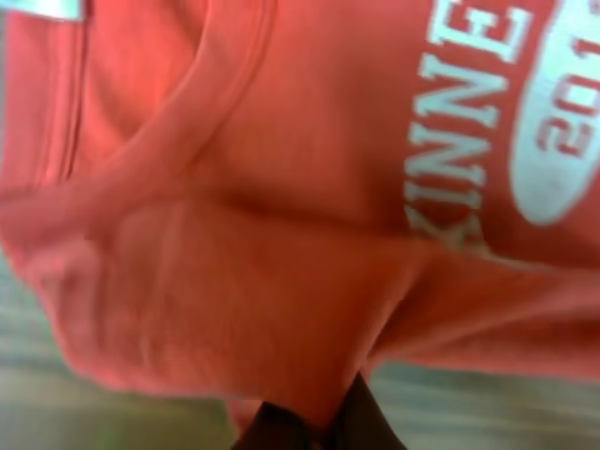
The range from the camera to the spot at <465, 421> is 0.30 m.
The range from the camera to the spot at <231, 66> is 0.16 m.
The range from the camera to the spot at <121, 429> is 0.24 m.
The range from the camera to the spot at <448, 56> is 0.17 m.
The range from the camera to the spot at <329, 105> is 0.17 m.
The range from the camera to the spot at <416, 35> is 0.16 m.
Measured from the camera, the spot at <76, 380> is 0.22 m away.
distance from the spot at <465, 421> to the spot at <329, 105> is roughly 0.26 m
